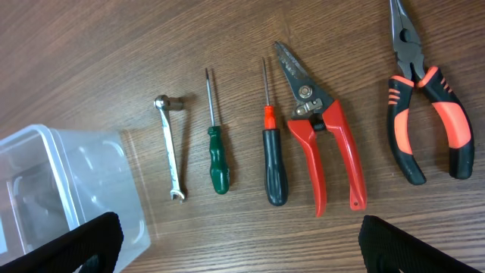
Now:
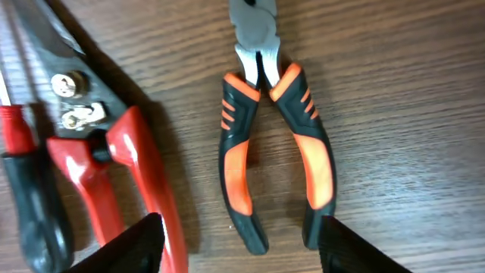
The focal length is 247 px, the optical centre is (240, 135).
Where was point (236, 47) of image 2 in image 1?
[398, 62]
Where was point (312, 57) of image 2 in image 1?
[442, 63]
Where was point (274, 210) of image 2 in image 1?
[425, 160]
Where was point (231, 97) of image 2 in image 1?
[396, 86]
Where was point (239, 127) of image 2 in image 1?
[402, 101]
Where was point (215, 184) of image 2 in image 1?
[381, 145]
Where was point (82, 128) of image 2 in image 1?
[306, 113]
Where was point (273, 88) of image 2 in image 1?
[421, 79]
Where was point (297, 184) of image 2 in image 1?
[440, 141]
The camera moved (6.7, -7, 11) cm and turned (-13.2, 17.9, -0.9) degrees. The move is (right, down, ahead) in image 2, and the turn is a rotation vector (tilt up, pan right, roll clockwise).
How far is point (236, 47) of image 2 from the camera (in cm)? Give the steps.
Same point in image 1: (398, 62)
Lens distortion: small
With the camera's turn undone = (398, 62) rotated by (13.2, -17.9, 0.9) degrees = (315, 12)
Disparity in x = 315 - 236 = 79 px
Pixels from centre = 315 - 240 = 75 px
Depth = (focal length × move right - pixels from centre × move ahead) / disparity = (247 × 6.7 - 75 × 11) / 79 = (1654.9 - 825) / 79 = 829.9 / 79 = 10.5 cm
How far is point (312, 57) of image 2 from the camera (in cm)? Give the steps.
Same point in image 1: (442, 63)
Lens distortion: small
With the camera's turn undone = (442, 63) rotated by (13.2, -17.9, 0.9) degrees = (349, 18)
Disparity in y = 18 - 57 = -39 px
Pixels from centre = 18 - 135 = -117 px
Depth = (focal length × move down - pixels from centre × move ahead) / disparity = (247 × (-7) - (-117) × 11) / (-39) = (-1729 - (-1287)) / (-39) = -442 / (-39) = 11.3 cm
